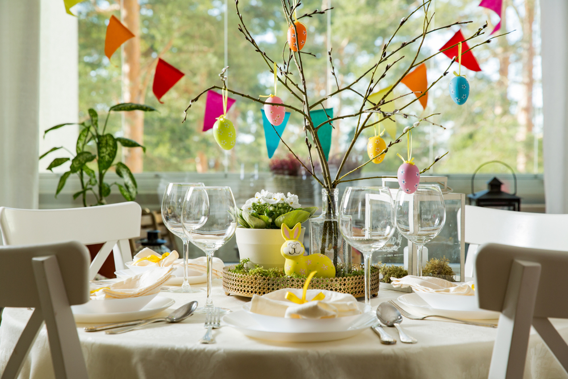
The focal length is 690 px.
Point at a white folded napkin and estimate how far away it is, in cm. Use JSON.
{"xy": [306, 308], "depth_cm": 111.2}
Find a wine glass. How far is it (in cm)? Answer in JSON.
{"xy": [212, 229], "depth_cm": 126.2}
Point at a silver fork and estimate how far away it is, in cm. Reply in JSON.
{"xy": [444, 317], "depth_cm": 125.6}
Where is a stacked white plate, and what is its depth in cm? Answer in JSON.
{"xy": [299, 325], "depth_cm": 110.4}
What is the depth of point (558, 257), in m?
1.01
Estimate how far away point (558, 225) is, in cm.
181.3
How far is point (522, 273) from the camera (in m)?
1.00
